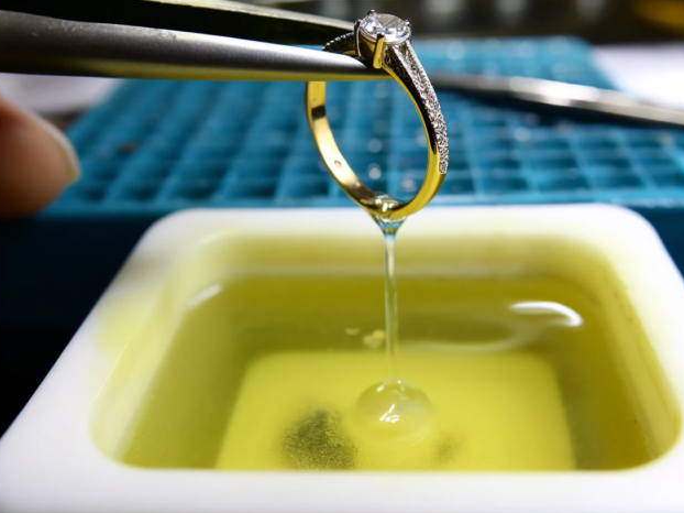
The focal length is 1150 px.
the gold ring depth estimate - 14 centimetres.
